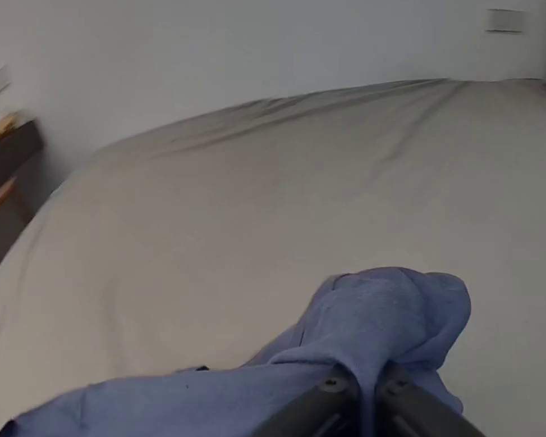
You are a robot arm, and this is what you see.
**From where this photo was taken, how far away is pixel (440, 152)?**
Estimated at 57.6 centimetres.

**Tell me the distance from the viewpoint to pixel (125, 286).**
Its depth is about 48.2 centimetres.

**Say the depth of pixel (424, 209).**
It's about 44.5 centimetres away.

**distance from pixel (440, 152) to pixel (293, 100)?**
Roughly 61.7 centimetres.

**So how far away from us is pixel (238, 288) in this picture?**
The camera is 41.6 centimetres from pixel (238, 288).

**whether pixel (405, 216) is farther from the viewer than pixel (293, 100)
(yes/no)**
No.

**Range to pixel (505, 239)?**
35.0 centimetres or so.

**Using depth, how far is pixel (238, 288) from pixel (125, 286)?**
Around 20.5 centimetres, point to point.

